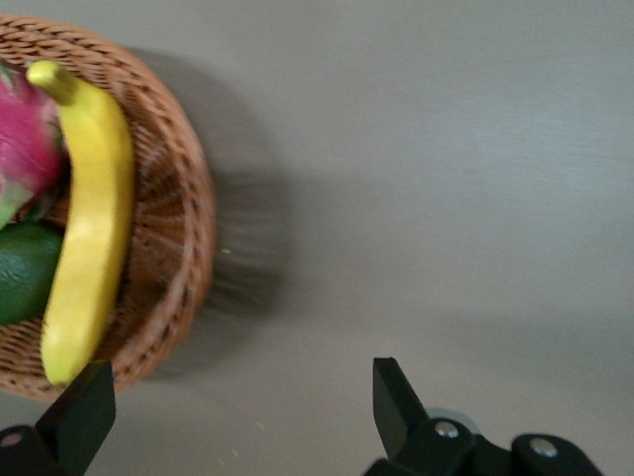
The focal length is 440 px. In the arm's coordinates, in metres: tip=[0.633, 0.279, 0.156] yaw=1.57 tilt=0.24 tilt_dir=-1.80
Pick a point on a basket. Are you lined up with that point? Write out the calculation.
Basket: at (180, 271)
Going straight down, the gripper lands at: (305, 280)
Gap right in the picture ≈ -0.064 m
Gap up in the picture ≈ 0.018 m
Picture right, in the arm's axes = (cos(yaw), sin(yaw)) = (cos(1.57), sin(1.57)) = (0.001, 1.000)
Picture up, in the arm's axes = (-sin(yaw), cos(yaw)) = (-1.000, 0.001)
Move = gap right × picture right + gap up × picture up = -0.064 × (0.001, 1.000) + 0.018 × (-1.000, 0.001) = (-0.018, -0.064) m
New position = tip + move = (0.633, 0.279) + (-0.018, -0.064) = (0.615, 0.215) m
Length of the move = √((-0.018)² + (-0.064)²) = 0.066 m
Lined up (within 0.02 m)? 0.066 ≥ 0.02, so no
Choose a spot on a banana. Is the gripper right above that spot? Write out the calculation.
Banana: at (96, 134)
Going straight down, the gripper lands at: (305, 280)
Gap right in the picture ≈ -0.118 m
Gap up in the picture ≈ 0.100 m
Picture right, in the arm's axes = (cos(yaw), sin(yaw)) = (cos(1.57), sin(1.57)) = (0.001, 1.000)
Picture up, in the arm's axes = (-sin(yaw), cos(yaw)) = (-1.000, 0.001)
Move = gap right × picture right + gap up × picture up = -0.118 × (0.001, 1.000) + 0.100 × (-1.000, 0.001) = (-0.100, -0.118) m
New position = tip + move = (0.633, 0.279) + (-0.100, -0.118) = (0.533, 0.161) m
Length of the move = √((-0.100)² + (-0.118)²) = 0.155 m
Lined up (within 0.02 m)? 0.155 ≥ 0.02, so no
